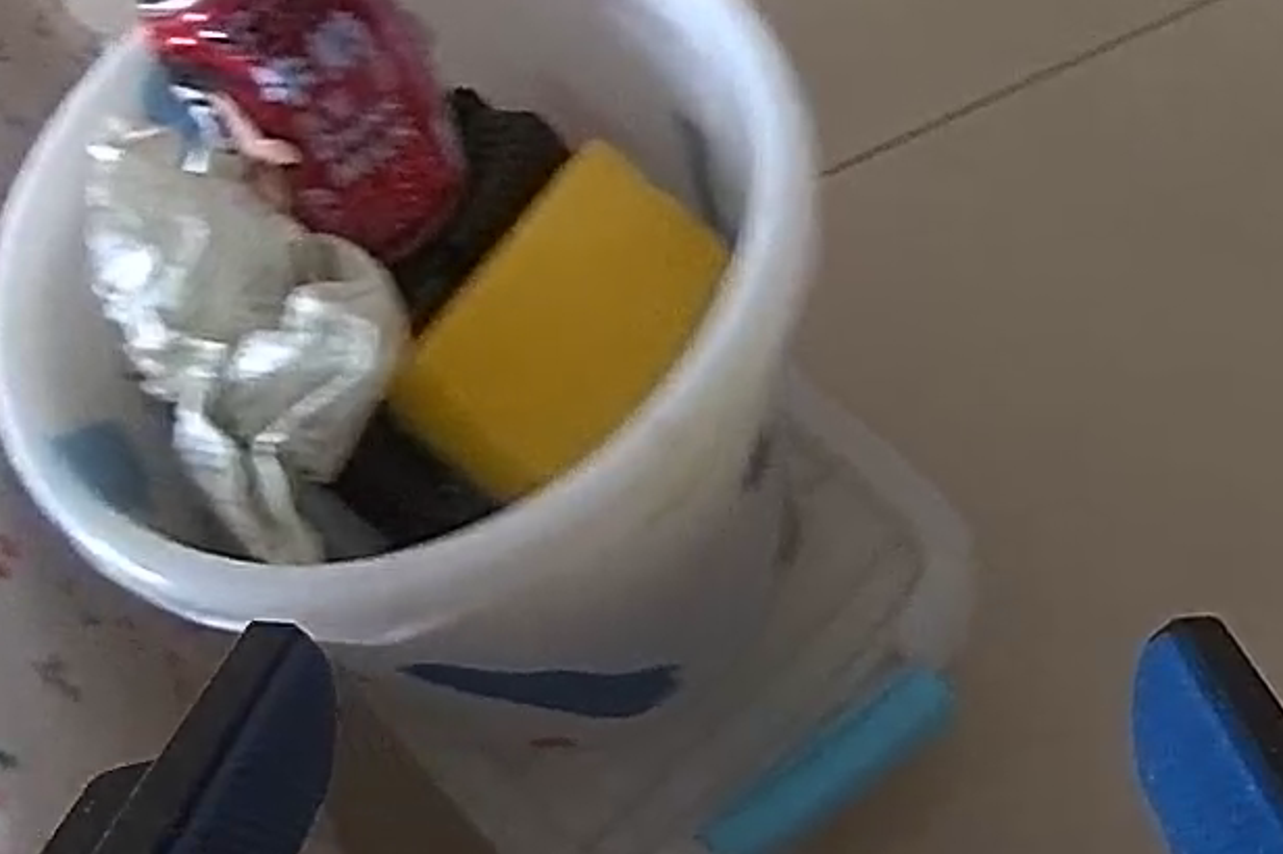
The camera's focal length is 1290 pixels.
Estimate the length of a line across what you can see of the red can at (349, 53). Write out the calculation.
Actual size: about 4.3 cm
Opposite edges: (258, 132), (400, 10)
Size in the image = sqrt((400 - 258)^2 + (132 - 10)^2) = 187 px
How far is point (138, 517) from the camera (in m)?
0.25
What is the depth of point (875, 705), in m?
0.37
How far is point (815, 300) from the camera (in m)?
0.58
